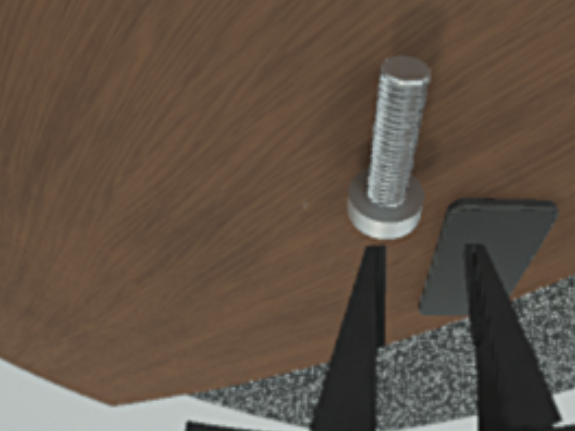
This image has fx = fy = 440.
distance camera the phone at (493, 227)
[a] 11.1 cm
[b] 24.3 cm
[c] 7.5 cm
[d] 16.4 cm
b
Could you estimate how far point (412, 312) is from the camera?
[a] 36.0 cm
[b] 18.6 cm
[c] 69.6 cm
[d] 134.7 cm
a
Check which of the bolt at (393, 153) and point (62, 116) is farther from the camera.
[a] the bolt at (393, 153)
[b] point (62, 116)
b
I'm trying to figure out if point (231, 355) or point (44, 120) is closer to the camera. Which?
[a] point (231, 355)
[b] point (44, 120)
b
